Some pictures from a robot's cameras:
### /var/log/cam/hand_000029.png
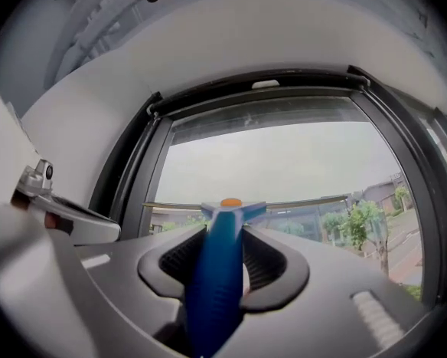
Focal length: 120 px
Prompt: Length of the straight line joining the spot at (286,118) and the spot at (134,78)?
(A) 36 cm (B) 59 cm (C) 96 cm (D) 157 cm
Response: B

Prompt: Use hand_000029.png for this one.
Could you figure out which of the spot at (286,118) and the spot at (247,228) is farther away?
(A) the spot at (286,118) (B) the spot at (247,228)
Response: A

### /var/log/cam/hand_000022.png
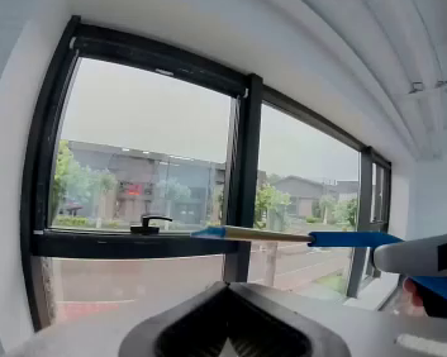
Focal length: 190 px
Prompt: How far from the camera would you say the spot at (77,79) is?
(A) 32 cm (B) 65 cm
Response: B

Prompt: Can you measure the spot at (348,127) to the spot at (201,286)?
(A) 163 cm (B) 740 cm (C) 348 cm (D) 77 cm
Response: A

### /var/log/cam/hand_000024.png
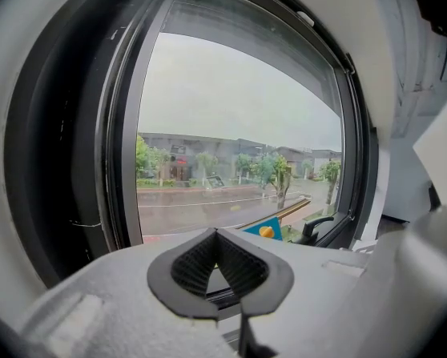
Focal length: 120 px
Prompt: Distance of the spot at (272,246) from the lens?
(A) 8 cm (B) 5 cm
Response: A

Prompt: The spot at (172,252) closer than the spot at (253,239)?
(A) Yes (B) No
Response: A

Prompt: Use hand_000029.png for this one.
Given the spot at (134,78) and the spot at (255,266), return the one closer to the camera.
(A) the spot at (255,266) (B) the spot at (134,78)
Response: A

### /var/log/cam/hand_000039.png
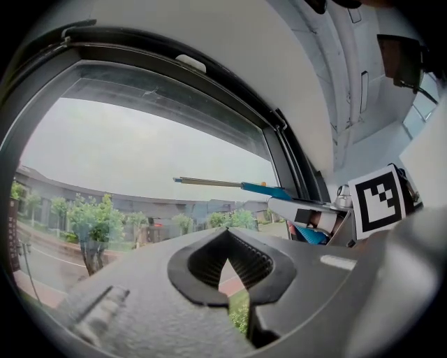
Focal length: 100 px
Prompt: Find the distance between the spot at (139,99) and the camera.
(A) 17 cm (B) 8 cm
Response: A

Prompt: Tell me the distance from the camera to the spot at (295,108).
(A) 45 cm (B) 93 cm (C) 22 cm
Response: A

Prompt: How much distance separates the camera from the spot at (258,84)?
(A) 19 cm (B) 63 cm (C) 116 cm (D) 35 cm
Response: D

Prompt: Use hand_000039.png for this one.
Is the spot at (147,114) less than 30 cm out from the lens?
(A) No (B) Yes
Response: B

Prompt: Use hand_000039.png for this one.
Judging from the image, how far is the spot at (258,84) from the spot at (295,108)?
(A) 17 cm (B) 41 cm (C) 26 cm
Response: C

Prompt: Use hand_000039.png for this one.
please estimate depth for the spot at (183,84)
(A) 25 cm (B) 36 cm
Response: A

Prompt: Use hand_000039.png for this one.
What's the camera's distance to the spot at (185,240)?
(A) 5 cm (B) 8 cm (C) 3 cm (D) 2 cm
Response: B

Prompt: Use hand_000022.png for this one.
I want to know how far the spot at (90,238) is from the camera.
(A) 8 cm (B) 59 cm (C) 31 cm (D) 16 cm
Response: B

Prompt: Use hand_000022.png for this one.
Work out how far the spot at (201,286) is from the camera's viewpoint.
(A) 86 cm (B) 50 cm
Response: A

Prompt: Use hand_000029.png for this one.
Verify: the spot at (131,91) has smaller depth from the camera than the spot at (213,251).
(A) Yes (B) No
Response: B

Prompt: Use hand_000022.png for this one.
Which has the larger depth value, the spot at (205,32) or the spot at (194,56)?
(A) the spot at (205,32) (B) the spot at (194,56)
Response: B

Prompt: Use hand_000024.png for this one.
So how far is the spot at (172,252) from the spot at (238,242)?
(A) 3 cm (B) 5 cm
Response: B

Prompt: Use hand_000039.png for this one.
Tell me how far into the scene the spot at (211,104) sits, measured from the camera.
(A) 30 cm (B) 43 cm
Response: A

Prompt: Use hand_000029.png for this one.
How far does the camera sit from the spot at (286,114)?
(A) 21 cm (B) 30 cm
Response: B

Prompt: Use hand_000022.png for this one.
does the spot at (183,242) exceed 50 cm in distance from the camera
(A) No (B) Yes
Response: B

